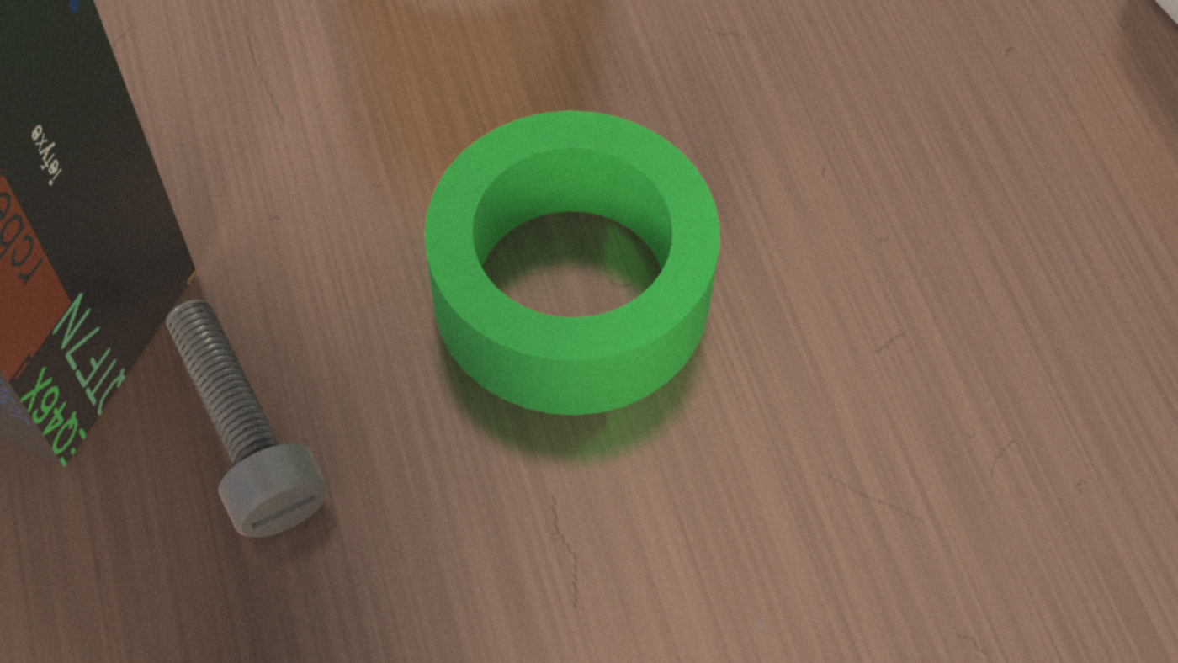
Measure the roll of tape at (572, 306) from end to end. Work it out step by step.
Actual size ≈ 5.1 cm
Endpoints: (572, 111), (572, 414)
Apparent size = 414 - 111 = 303 px
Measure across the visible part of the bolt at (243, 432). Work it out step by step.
Actual size ≈ 4.1 cm
Endpoints: (180, 305), (291, 527)
Apparent size = √((291 - 180)² + (527 - 305)²) = 248 px
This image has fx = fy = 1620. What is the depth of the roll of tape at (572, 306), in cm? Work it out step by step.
Depth = focal length · actual size / apparent size = 1620 · 5.1 / 303 = 27.3 cm
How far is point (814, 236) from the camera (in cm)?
28.2
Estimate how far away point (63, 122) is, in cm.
21.9
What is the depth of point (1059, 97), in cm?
29.8
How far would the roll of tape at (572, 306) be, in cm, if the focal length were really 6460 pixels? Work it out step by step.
Depth = focal length · actual size / apparent size = 6460 · 5.1 / 303 = 108.7 cm
